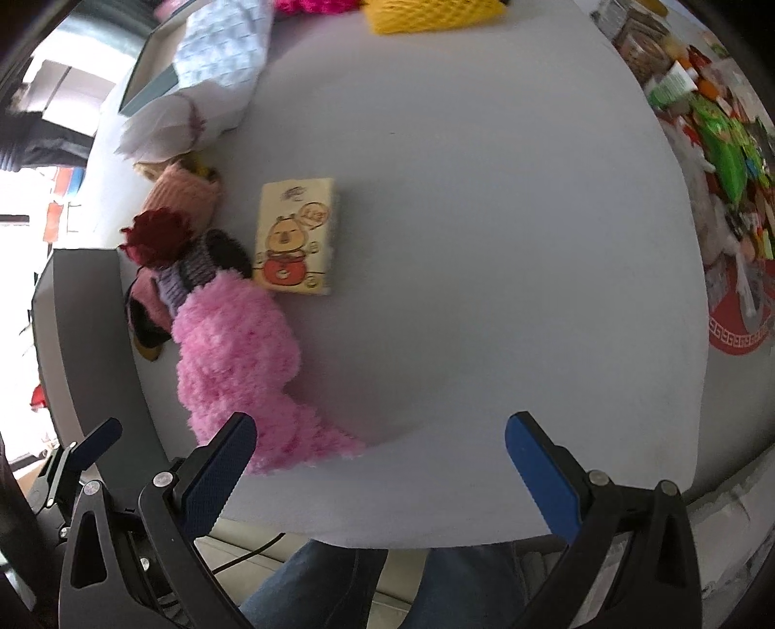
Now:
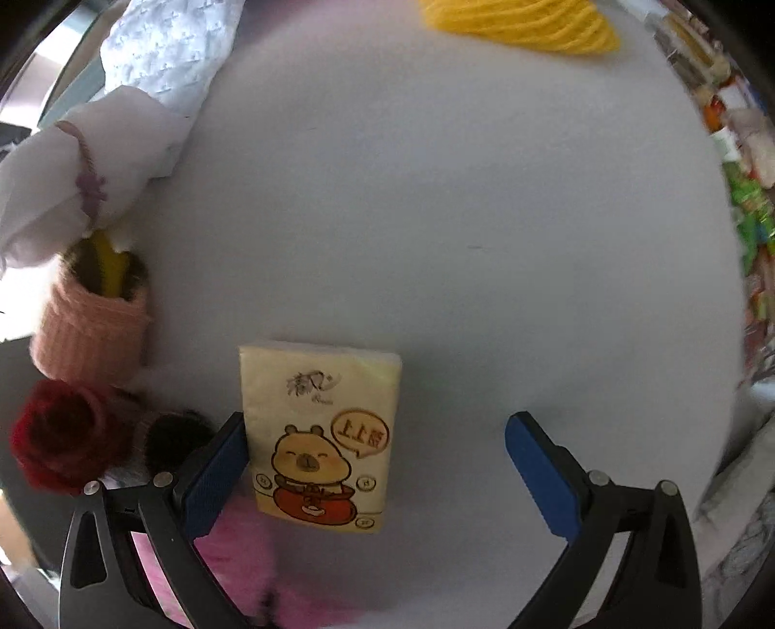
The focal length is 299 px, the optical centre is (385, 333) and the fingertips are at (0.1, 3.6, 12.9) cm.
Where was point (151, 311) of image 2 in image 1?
[221, 192]
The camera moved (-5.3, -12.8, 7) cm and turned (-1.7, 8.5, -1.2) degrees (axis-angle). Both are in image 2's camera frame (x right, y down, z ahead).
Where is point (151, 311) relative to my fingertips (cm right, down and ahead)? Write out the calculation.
Same point in image 1: (221, 192)
Lens distortion: too large to triangulate
Depth by eye ≈ 13.4 cm
Right of the camera ≈ -13.6 cm
Down from the camera ≈ -1.3 cm
From the fingertips = (right, down, depth) - fingertips = (-13.6, -1.3, 13.4) - (0.1, 3.6, 12.9) = (-13.7, -4.9, 0.5) cm
Between the fingers? no
